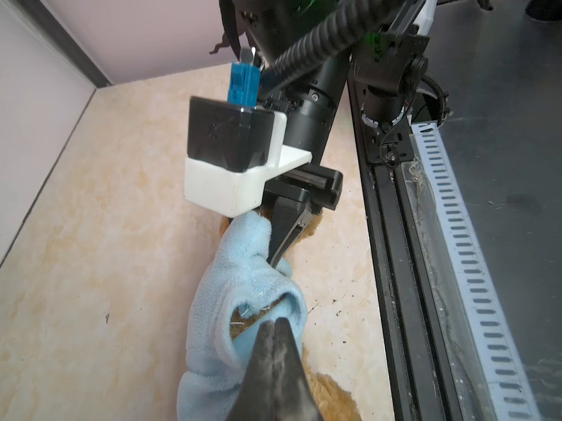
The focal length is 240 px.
3D dist the spot at column 156, row 134 to the spot at column 151, row 61: 30.2cm
the spot at column 459, row 347–the spot at column 536, row 55 distance: 49.5cm
camera-to-spot at column 156, row 134 distance: 53.1cm
true distance the spot at column 97, row 139 to the spot at column 61, row 364: 46.2cm
far object the spot at column 459, row 347 vs the spot at column 536, row 55: the spot at column 536, row 55
